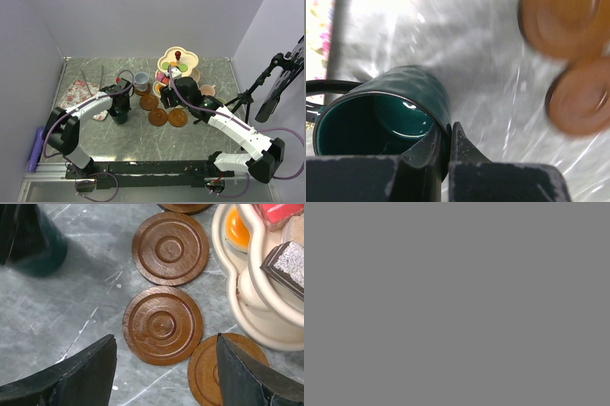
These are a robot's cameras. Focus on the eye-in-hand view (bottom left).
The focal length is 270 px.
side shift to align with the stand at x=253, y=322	right: 0.110 m
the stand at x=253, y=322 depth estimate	0.366 m
